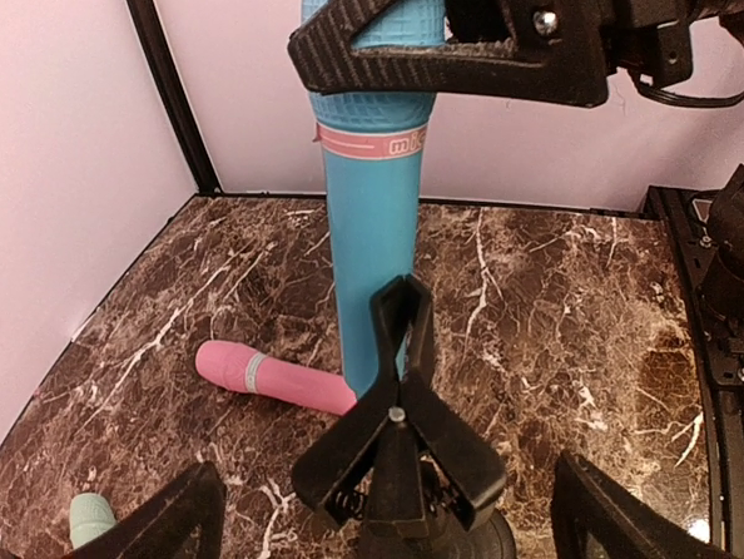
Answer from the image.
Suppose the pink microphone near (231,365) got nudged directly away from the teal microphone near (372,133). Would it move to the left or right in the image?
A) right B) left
B) left
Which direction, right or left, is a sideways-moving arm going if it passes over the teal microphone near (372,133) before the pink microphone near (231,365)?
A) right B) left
B) left
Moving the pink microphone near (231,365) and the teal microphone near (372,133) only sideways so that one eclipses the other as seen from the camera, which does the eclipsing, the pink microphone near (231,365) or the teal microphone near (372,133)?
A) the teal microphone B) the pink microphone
A) the teal microphone
